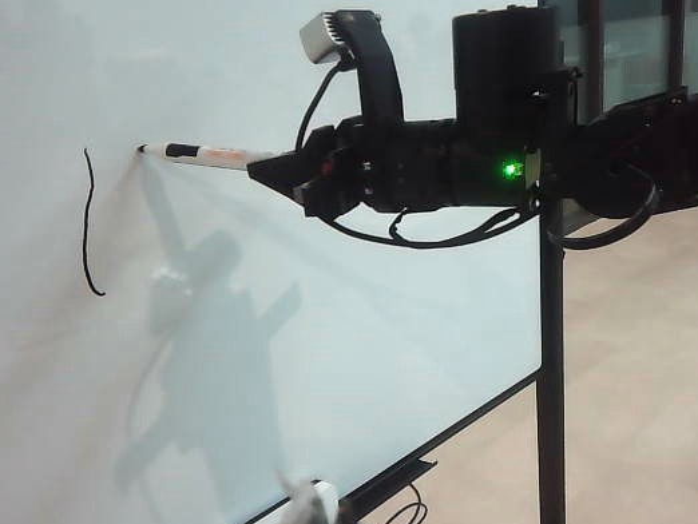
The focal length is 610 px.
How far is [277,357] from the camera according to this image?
61.3 cm

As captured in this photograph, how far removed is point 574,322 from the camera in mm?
2528

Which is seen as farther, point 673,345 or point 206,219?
point 673,345

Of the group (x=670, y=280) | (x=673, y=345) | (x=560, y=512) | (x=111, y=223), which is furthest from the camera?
(x=670, y=280)

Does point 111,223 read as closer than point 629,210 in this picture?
No

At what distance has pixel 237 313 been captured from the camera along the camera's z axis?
57.6cm

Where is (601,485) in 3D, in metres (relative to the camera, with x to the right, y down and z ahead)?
(0.682, 0.607, 1.598)

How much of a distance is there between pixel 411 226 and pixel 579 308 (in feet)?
7.182

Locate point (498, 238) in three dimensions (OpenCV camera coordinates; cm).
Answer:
(19.9, -3.1, 80.2)

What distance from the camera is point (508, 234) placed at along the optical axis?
81.5 cm

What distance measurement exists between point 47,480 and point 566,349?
2135 mm

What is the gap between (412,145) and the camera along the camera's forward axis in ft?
1.241

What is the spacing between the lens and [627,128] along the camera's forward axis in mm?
315

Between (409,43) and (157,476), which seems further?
(409,43)

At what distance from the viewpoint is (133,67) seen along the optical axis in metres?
0.482

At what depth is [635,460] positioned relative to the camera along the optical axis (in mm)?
1669

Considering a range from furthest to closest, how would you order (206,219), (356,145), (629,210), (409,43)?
(409,43) → (206,219) → (356,145) → (629,210)

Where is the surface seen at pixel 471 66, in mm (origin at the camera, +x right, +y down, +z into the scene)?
(69, -110, 342)

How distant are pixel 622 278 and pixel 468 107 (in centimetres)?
284.0

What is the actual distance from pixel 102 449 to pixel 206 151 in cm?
26.5

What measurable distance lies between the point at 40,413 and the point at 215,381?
0.476 ft

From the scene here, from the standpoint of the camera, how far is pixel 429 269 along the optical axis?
731 mm

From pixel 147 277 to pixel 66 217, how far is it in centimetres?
7.9
